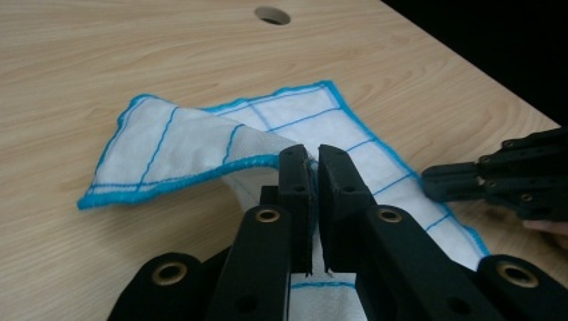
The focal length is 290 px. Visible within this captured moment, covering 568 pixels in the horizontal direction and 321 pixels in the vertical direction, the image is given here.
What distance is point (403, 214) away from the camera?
0.236 feet

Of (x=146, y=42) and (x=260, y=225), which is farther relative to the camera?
(x=146, y=42)

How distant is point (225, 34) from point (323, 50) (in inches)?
4.77

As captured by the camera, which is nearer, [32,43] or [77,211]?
[77,211]

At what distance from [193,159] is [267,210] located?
4.79 inches

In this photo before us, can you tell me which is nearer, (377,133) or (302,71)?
(377,133)

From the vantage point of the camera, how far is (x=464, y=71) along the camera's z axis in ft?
1.383

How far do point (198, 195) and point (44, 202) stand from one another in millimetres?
90

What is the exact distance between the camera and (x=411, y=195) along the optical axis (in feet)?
0.809

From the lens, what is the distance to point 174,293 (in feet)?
0.173

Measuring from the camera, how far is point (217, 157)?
0.180 meters

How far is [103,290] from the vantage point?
0.154 m

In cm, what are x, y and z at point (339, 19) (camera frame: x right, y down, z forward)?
(8.3, -21.2, 43.2)

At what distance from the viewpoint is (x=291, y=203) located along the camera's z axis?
80mm

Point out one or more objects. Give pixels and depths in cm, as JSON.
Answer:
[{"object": "blue hem", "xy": [181, 182], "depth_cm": 17.7}]

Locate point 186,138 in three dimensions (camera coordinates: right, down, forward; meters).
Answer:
(-0.064, -0.015, 0.192)

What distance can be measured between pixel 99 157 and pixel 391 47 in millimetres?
388

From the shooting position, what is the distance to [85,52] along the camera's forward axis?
0.866 ft
